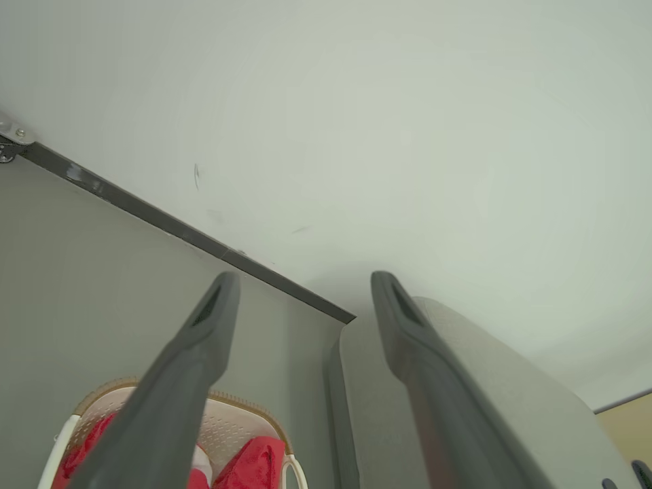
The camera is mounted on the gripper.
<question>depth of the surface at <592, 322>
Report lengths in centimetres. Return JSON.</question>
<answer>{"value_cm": 117.9}</answer>
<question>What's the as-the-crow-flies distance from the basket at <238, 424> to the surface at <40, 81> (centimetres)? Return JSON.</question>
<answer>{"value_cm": 68.0}</answer>
